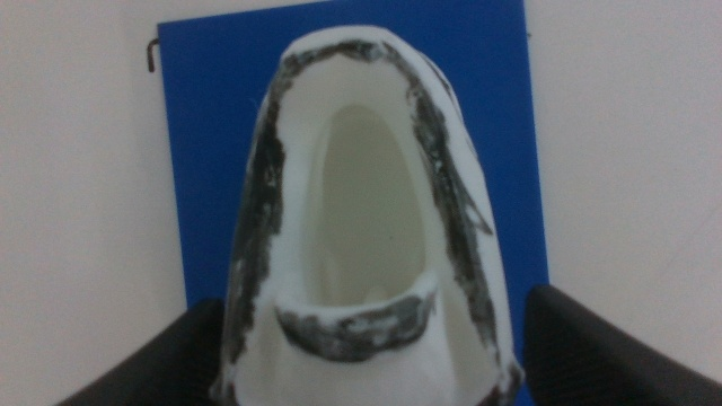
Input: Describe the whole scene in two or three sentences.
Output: A white, hollow object with dark grey, uneven markings around its edges is in the middle of the view, in front of a flat blue rectangle. The rectangle is against a plain, pale background. Blurry dark shapes, likely the gripper's fingers, reach in from the lower left and lower right.
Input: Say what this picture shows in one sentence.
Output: The picture shows a hollow white object with smudgy dark grey edges in front of a blue rectangle on a pale background, with blurry dark gripper fingers at the lower sides.
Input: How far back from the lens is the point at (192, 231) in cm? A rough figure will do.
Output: 16 cm.
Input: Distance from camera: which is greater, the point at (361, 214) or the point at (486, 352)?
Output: The point at (361, 214).
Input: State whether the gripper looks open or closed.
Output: It looks open.
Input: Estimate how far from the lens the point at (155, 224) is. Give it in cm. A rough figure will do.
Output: 17 cm.
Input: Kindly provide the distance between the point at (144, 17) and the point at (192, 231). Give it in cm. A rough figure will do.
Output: 7 cm.
